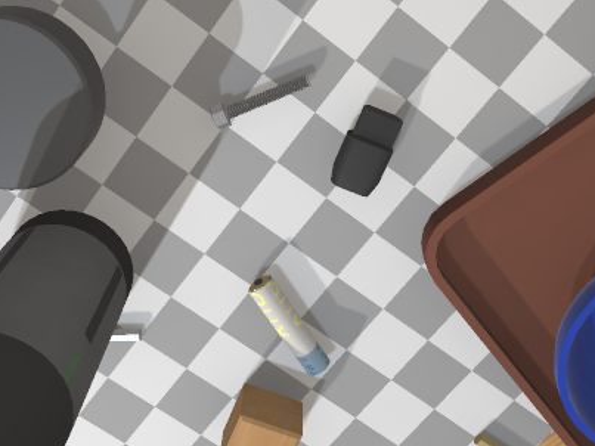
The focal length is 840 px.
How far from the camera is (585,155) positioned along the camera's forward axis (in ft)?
0.998

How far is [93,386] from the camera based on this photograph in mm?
344

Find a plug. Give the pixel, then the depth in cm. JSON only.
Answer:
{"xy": [366, 151], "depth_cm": 29.5}

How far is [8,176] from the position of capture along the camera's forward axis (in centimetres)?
28.7

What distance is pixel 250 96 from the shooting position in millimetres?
300

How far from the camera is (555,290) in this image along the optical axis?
12.76 inches

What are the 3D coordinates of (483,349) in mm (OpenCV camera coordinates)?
(75, 51, 337)

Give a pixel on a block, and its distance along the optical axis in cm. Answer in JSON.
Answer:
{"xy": [262, 434], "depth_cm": 32.2}

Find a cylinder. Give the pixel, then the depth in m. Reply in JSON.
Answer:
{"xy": [9, 96], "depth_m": 0.277}

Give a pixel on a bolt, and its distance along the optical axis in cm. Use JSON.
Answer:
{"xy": [256, 101], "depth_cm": 29.4}

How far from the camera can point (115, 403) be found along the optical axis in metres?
0.348

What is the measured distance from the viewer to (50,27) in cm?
27.6

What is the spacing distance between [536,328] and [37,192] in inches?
7.85

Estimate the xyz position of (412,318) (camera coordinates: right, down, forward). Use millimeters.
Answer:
(46, 38, 332)

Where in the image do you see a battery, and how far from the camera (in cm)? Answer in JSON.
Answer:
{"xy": [288, 325], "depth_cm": 32.2}

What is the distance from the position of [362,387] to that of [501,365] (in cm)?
5.7

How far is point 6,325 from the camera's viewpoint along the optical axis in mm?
234
